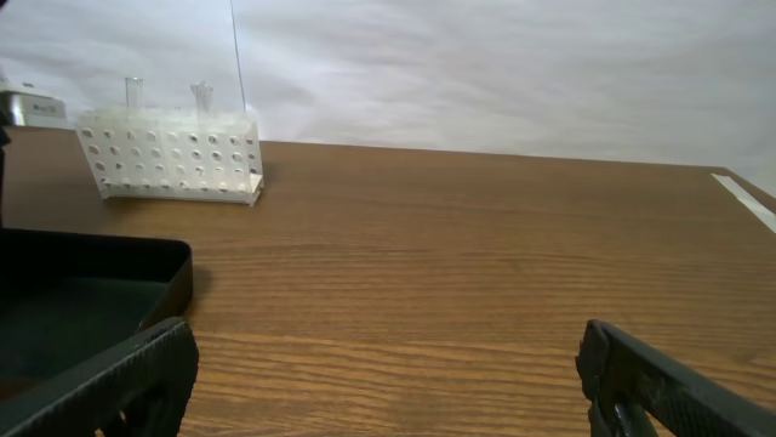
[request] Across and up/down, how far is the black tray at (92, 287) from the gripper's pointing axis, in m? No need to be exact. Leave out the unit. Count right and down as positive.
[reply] [-0.25, 0.13]
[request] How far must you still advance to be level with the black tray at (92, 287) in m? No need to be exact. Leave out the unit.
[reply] 0.19
